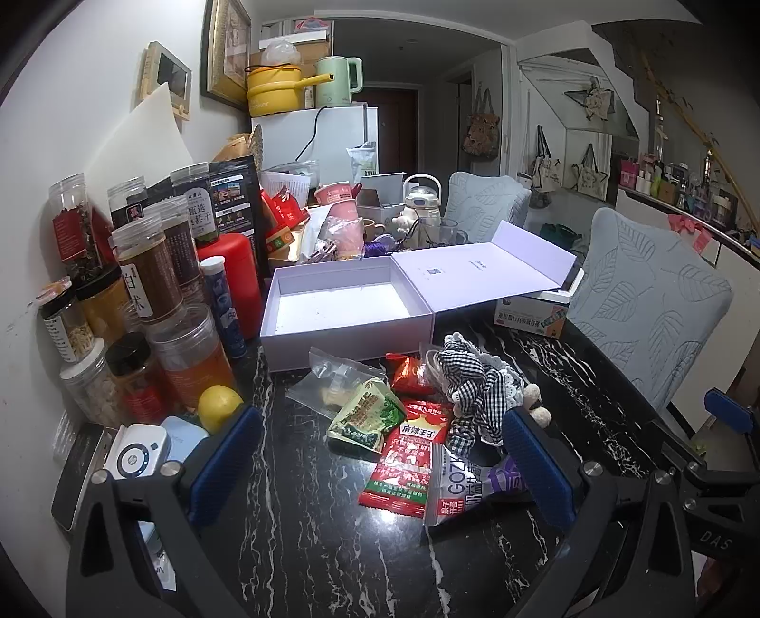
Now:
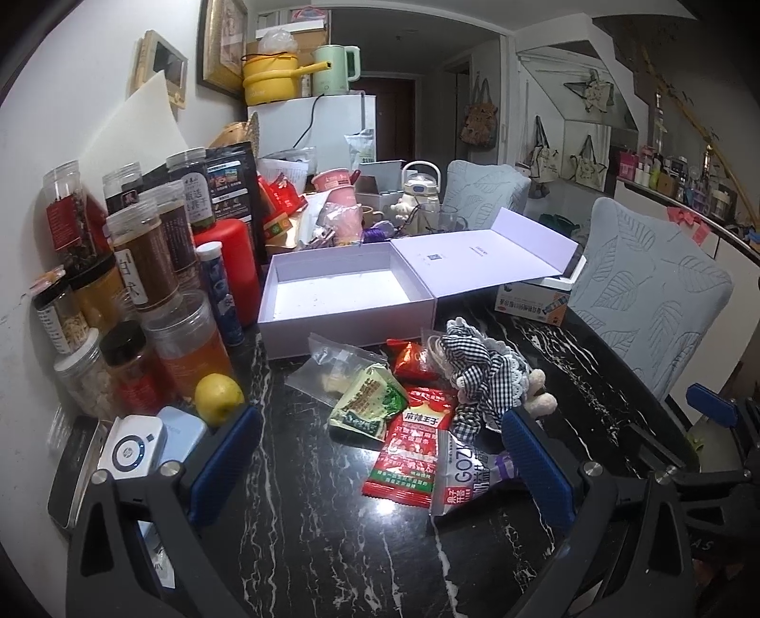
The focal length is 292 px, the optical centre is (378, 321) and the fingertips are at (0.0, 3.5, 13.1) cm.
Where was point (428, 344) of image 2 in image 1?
[426, 358]
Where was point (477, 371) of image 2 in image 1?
[472, 386]
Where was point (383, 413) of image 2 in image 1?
[380, 426]
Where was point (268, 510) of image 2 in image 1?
[267, 518]
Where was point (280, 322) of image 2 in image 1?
[281, 335]
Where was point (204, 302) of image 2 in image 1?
[207, 316]
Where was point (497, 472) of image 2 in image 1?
[489, 485]
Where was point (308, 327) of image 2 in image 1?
[309, 341]
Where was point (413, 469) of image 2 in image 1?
[409, 480]
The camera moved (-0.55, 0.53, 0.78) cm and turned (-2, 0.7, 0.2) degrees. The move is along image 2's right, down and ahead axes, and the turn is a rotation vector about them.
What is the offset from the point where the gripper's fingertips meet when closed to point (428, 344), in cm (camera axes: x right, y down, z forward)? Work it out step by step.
In image 1: (426, 358)
Lens distortion: small
With the camera's turn undone = (426, 358) rotated by (2, -0.7, -0.2) degrees = (422, 347)
Parallax in x = 422 − 428 = -6 px, too small to triangulate
Estimated depth ≈ 34.2 cm
Right of the camera = (x − centre x) × depth / focal length = (428 − 378) × 34.2 / 292 = 5.9 cm
Down from the camera = (y − centre y) × depth / focal length = (344 − 321) × 34.2 / 292 = 2.7 cm
From the fingertips = (right, down, depth) − fingertips = (5.9, 2.7, 34.2) − (0.0, 3.5, 13.1) = (5.9, -0.8, 21.1) cm
Between the fingers? no
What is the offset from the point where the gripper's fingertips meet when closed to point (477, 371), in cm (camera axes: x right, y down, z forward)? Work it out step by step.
In image 1: (472, 386)
Lens distortion: small
With the camera's turn undone = (472, 386) rotated by (2, -0.7, -0.2) degrees = (468, 375)
Parallax in x = 468 − 477 = -9 px, too small to triangulate
Estimated depth ≈ 25.0 cm
Right of the camera ≈ 8.9 cm
Down from the camera ≈ 4.5 cm
From the fingertips = (right, down, depth) − fingertips = (8.9, 4.5, 25.0) − (0.0, 3.5, 13.1) = (8.9, 1.0, 11.9) cm
Between the fingers? no
